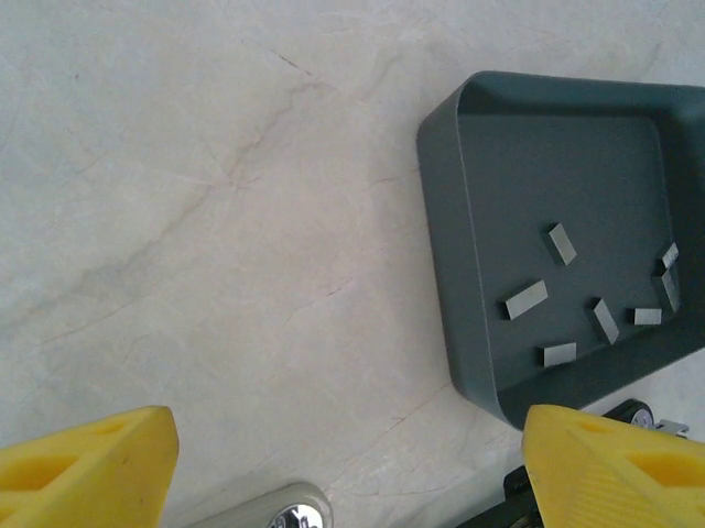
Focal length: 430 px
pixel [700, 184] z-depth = 0.339 m
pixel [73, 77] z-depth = 0.168 m
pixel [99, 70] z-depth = 0.173 m
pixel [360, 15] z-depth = 0.230 m
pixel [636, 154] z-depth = 0.338 m
